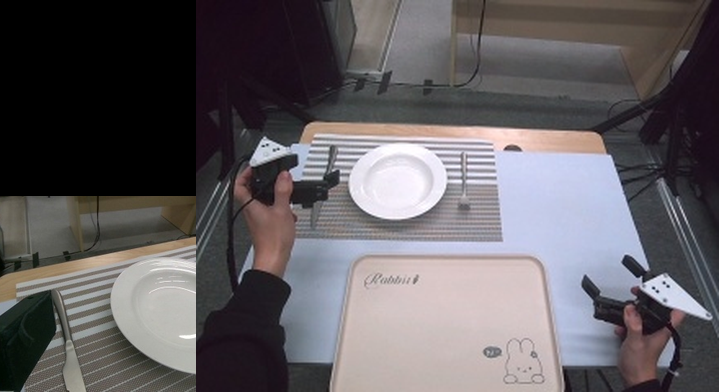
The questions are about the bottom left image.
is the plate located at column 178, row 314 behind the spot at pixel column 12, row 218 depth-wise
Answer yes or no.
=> no
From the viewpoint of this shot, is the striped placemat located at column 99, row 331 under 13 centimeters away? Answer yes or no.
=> no
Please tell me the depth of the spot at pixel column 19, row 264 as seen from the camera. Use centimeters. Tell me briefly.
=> The spot at pixel column 19, row 264 lies at roughly 155.3 centimeters from the camera.
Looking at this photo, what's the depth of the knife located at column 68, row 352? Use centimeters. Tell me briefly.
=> The z-distance from the camera to the knife located at column 68, row 352 is 23.4 centimeters.
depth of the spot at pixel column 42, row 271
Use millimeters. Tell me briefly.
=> The camera sees the spot at pixel column 42, row 271 at a depth of 392 millimeters.
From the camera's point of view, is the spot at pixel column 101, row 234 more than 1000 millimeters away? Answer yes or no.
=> yes
